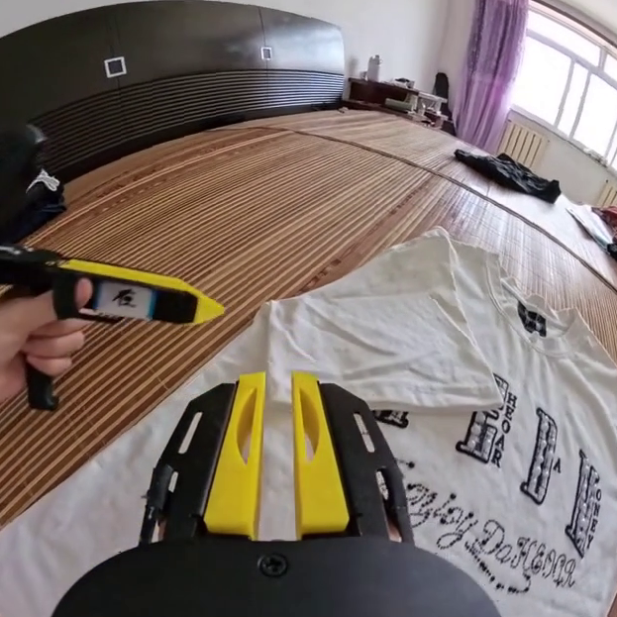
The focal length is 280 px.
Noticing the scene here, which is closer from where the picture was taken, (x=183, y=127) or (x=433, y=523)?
(x=433, y=523)

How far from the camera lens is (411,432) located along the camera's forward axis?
0.836 ft

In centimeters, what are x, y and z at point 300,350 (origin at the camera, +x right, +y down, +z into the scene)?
(-0.8, 4.5, 30.3)

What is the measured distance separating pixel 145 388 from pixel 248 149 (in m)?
0.796

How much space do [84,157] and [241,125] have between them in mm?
733

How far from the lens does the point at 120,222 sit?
0.479 metres

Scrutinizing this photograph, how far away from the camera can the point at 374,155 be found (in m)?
0.834

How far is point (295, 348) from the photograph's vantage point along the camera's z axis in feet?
0.991

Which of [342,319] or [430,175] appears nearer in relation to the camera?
[342,319]

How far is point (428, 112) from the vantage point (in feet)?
7.814

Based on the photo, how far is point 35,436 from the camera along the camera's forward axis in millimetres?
192

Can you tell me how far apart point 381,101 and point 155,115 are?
6.305ft

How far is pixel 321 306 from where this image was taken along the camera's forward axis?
349 millimetres

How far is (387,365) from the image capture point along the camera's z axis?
296 mm

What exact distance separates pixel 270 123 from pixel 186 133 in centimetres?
41.0

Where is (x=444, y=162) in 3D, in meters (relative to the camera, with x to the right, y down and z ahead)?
(0.528, -0.563, 0.938)

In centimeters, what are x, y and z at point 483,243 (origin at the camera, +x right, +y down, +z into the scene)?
(38.4, -14.9, 54.2)

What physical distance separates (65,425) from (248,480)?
12.00 inches

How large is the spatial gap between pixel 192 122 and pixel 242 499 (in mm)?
1535

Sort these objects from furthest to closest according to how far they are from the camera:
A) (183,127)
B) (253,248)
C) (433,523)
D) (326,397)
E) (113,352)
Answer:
(183,127) → (253,248) → (113,352) → (433,523) → (326,397)

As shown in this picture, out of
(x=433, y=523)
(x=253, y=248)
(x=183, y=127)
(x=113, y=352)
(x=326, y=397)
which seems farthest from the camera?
(x=183, y=127)

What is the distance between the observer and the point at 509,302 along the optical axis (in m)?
0.412

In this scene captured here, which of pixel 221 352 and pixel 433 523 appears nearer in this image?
pixel 433 523
